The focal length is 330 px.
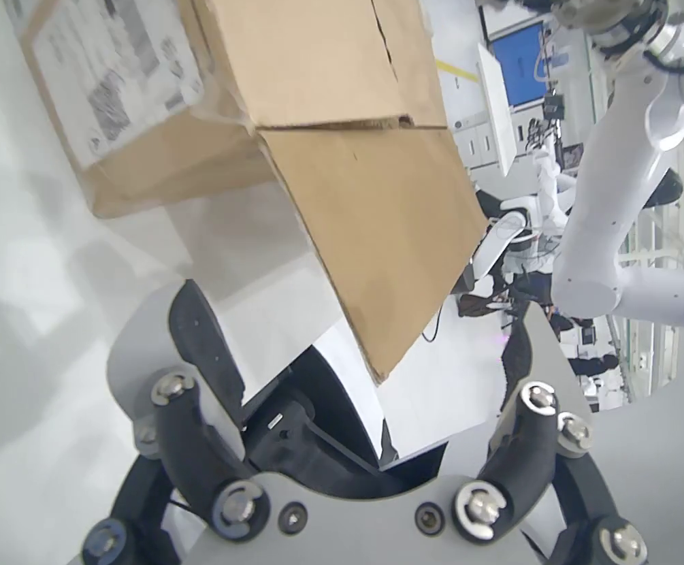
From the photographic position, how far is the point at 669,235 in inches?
190.54

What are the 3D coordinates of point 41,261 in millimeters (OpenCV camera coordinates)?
(-185, -13, 200)

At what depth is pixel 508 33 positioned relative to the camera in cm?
481.9

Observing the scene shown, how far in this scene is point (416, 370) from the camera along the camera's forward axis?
2.203 m

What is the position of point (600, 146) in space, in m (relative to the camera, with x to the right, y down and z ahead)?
(0.301, -0.161, 0.354)

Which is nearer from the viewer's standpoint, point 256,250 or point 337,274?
point 337,274

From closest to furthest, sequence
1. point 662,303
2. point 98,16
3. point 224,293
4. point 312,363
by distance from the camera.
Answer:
1. point 98,16
2. point 224,293
3. point 662,303
4. point 312,363

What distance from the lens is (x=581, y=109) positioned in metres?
5.050

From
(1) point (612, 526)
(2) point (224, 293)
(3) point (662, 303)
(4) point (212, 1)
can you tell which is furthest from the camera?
(3) point (662, 303)

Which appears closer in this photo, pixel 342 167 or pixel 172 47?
pixel 172 47

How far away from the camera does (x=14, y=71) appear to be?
0.624 ft

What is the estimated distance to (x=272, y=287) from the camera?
35.9 cm

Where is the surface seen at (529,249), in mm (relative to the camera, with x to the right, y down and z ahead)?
(1210, -215, 2031)

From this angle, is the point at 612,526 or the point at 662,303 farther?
the point at 662,303

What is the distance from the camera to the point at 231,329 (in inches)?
12.22

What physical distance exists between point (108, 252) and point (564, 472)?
278 mm

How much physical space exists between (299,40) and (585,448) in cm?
18.8

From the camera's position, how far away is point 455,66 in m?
3.599

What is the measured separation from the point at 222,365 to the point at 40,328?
0.563ft

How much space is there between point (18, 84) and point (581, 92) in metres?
7.028

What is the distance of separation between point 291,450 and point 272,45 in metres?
0.760

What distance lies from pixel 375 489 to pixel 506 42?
21.236 feet

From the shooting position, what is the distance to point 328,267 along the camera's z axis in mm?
142
